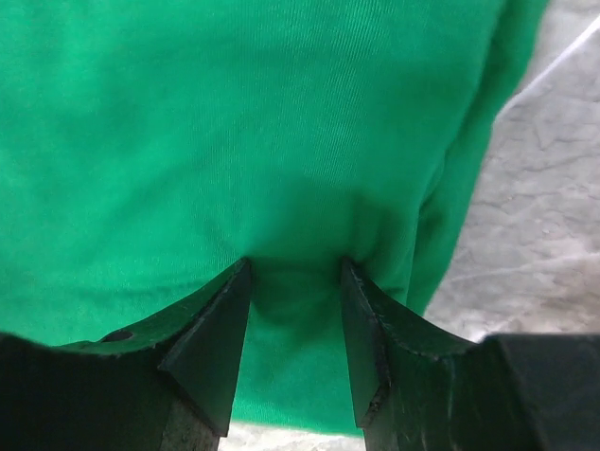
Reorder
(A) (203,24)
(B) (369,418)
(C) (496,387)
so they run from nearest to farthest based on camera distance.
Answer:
(C) (496,387) → (B) (369,418) → (A) (203,24)

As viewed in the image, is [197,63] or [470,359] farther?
[197,63]

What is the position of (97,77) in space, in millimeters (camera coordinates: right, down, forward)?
(-67, -49, 123)

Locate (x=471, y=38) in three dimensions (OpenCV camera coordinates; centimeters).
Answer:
(4.9, -5.3, 10.3)

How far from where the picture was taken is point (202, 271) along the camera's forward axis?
5.85 inches

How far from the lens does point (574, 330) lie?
15.6cm

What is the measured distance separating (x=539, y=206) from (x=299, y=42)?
101 millimetres

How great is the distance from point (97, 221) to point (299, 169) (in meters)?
0.084

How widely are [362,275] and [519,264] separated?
0.220ft

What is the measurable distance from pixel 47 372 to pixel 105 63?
111 millimetres

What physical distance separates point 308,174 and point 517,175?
0.239ft

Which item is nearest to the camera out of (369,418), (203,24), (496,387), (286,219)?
(496,387)

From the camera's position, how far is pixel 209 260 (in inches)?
5.75

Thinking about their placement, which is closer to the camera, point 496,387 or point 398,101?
point 496,387

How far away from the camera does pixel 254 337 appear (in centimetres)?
15.4

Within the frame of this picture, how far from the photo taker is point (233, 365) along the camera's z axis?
117 mm

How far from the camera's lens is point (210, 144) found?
4.99 inches

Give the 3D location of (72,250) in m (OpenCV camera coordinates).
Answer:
(-0.094, 0.010, 0.155)

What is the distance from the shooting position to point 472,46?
10.4 centimetres

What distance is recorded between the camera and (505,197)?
5.19 inches

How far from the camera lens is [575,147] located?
0.120m

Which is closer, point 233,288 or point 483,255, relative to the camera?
point 233,288

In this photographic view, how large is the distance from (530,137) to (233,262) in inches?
4.49
